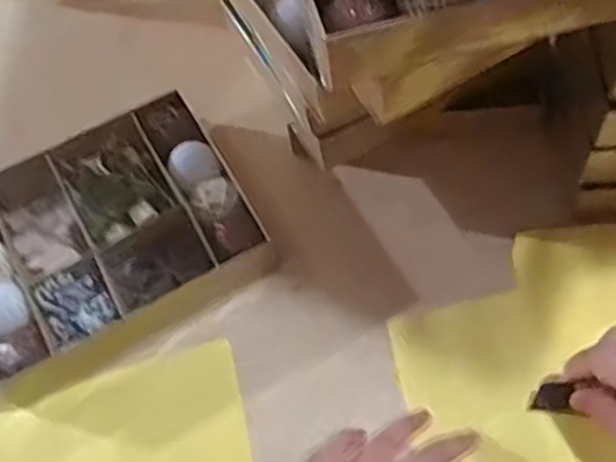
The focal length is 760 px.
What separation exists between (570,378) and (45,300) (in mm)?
358

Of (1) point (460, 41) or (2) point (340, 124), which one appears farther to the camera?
(2) point (340, 124)

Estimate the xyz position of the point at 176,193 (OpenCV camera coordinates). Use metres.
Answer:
(-0.096, -0.028, 0.574)

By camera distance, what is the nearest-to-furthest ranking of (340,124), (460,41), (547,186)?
(460,41) → (340,124) → (547,186)

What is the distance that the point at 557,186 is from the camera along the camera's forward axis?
0.610m

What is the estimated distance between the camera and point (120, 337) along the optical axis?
54.6 centimetres

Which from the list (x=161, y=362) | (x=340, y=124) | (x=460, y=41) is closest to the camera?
(x=460, y=41)

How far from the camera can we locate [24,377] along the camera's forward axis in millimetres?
538

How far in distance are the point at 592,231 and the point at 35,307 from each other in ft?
1.306

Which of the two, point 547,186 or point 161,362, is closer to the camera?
point 161,362

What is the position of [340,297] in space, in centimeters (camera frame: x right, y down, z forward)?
(2.4, 4.8, 55.5)

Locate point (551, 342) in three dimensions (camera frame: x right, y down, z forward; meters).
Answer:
(0.165, 0.076, 0.503)

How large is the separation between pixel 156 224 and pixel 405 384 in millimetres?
214

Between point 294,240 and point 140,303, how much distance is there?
0.118m

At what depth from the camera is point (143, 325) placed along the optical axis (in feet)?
1.805

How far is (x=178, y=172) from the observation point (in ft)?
1.895

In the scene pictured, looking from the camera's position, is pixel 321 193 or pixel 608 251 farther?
pixel 321 193

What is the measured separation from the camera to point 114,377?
542 mm

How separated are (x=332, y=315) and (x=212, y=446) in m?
0.123

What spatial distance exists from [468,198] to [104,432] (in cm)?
32.1

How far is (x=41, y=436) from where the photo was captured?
544 millimetres

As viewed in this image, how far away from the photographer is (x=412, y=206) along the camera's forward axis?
57.9cm

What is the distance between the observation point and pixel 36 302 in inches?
21.50
